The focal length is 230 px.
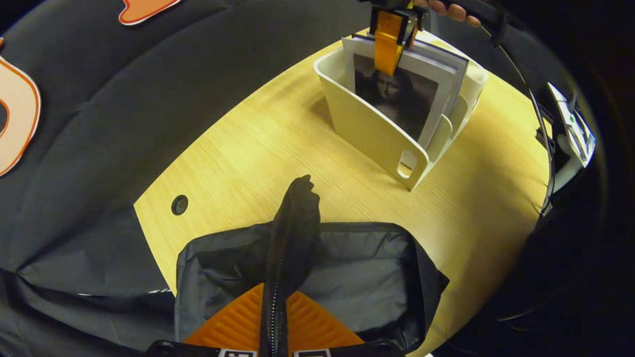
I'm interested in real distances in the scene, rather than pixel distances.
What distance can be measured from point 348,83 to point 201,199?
43.2 cm

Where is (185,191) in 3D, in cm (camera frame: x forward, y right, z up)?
(49.3, -33.0, -3.1)

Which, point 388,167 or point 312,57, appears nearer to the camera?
point 388,167

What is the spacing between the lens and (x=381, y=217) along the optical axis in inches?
15.80

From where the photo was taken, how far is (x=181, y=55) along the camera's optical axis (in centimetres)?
32.6

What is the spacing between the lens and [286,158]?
1.602ft

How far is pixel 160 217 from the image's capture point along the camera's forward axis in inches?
18.48

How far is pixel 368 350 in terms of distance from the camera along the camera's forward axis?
6.2 centimetres

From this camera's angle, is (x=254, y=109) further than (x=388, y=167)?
Yes

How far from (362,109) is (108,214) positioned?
2.343 ft

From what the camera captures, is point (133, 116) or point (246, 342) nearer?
point (246, 342)

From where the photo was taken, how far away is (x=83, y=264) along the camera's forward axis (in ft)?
1.264

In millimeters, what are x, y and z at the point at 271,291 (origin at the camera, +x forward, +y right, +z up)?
(112, -24, -74)

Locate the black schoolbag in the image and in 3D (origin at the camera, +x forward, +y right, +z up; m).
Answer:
(351,273), at (0.329, 0.062, -0.170)

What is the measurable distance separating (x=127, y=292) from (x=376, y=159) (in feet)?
2.940

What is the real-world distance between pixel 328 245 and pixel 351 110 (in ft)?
0.821

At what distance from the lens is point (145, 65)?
278 mm

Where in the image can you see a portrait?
(397,92)

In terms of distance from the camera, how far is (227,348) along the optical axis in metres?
0.060
